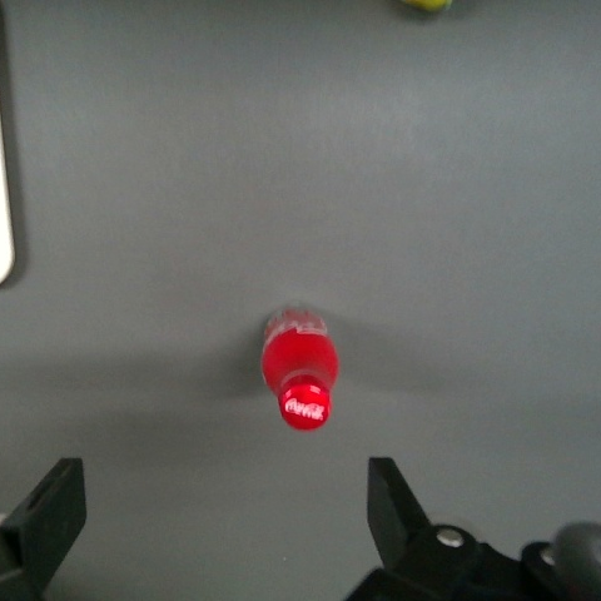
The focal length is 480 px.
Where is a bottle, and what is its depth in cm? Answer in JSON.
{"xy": [299, 356], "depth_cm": 28.7}
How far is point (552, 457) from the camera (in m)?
0.44
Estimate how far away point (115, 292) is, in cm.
43.1
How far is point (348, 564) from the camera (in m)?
0.46
